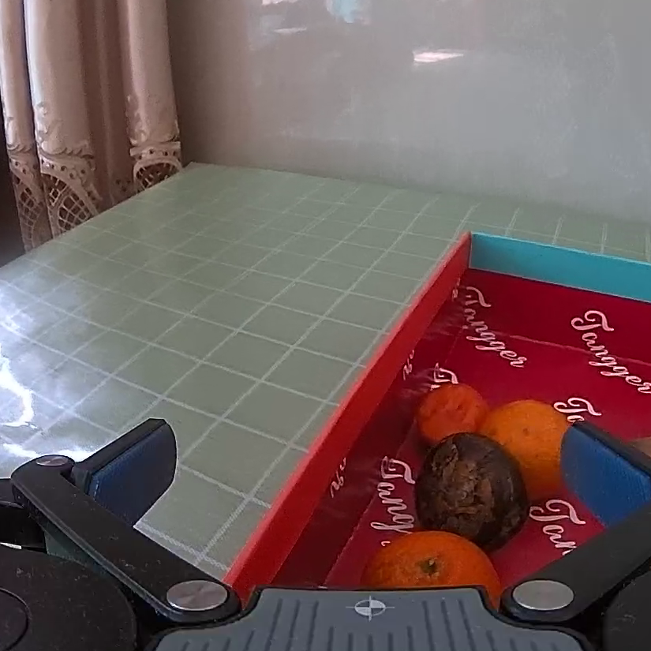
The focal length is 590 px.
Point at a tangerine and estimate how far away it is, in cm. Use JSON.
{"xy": [451, 409], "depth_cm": 23.7}
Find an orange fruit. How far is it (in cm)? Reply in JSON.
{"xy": [420, 559], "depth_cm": 15.2}
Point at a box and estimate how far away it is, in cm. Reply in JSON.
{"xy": [636, 349], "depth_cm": 29.4}
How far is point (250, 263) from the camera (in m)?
0.403
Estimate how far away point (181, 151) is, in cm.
64.7
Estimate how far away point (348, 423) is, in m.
0.188
